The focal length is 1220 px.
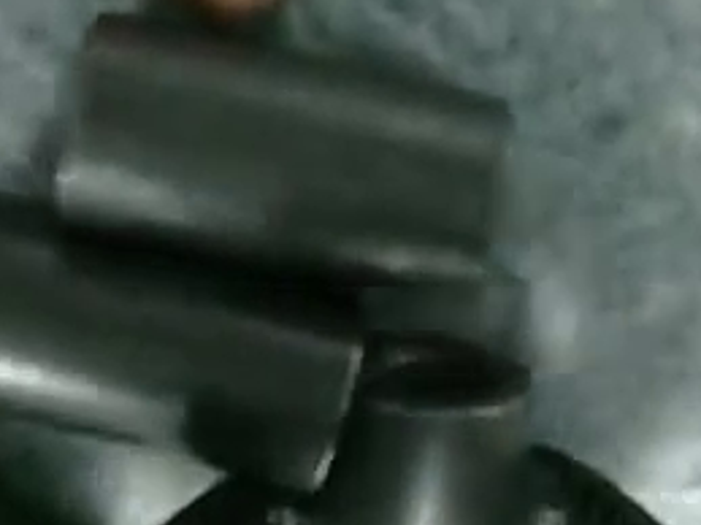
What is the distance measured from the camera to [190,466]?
123 mm

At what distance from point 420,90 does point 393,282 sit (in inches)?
0.70

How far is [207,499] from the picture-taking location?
0.367 ft

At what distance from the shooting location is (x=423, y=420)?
10.8 cm

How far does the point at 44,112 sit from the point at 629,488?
67mm

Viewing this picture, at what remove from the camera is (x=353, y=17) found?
0.352 feet

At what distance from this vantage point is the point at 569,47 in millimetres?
108

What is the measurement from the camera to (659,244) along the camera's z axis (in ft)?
0.37

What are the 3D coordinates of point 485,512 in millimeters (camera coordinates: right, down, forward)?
(12, 22, 109)

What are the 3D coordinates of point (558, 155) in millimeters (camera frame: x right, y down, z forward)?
(19, -10, 111)

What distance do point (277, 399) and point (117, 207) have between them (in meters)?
0.02

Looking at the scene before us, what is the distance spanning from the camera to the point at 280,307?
4.39 inches

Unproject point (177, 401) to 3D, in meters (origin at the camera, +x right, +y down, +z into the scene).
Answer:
(-0.015, 0.012, 0.110)

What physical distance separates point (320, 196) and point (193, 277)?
0.01 metres

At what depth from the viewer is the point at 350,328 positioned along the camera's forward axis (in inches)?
4.36

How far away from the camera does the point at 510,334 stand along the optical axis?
0.384ft

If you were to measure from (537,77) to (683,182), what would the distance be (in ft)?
0.06

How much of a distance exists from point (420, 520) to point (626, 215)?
0.111ft
